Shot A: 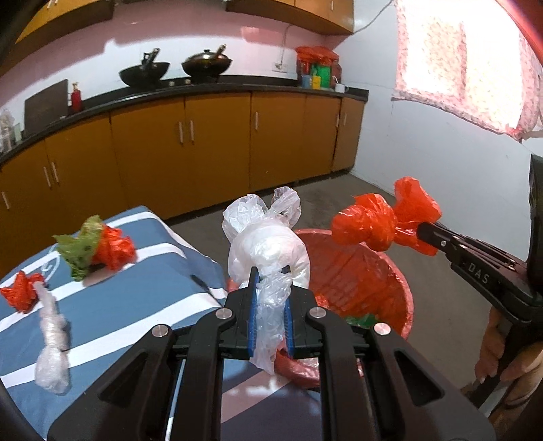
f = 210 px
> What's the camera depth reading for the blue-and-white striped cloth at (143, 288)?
Estimated at 24.5 centimetres.
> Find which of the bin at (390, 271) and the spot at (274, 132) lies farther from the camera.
That would be the spot at (274, 132).
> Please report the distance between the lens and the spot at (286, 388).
Around 16.3 centimetres.
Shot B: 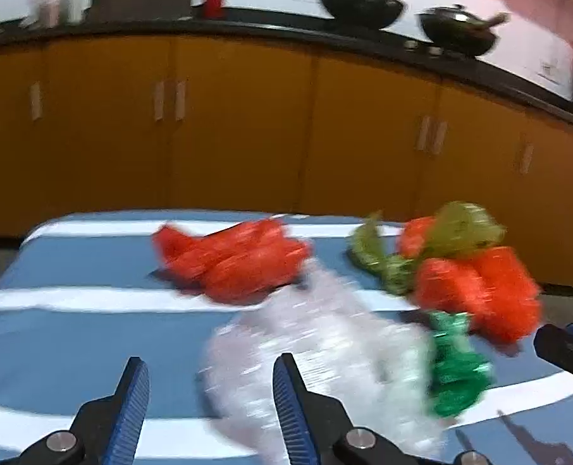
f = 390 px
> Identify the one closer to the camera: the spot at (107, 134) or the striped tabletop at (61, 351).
Should be the striped tabletop at (61, 351).
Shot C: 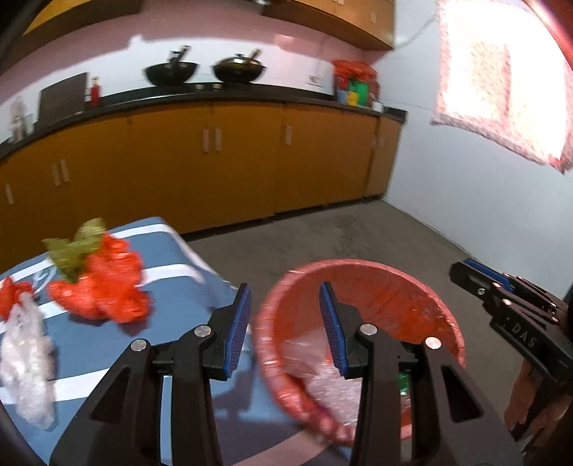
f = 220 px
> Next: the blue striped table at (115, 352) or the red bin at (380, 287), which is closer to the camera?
the blue striped table
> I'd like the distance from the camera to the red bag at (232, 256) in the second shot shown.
Somewhere near 30.3 centimetres.
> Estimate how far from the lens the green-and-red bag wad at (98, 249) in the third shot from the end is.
The camera is 22.5 centimetres from the green-and-red bag wad at (98, 249) in the third shot from the end.
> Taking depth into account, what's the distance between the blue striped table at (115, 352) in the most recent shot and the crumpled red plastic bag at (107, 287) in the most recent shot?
Estimated: 7.1 centimetres.
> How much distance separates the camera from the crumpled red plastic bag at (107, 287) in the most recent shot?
Somewhere near 16.8 centimetres.
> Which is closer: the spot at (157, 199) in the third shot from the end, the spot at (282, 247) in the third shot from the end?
The spot at (282, 247) in the third shot from the end is the nearer one.
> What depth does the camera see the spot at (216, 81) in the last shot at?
Approximately 118.3 centimetres.
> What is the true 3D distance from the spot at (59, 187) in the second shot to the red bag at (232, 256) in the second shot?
Best guess: 99.4 centimetres.
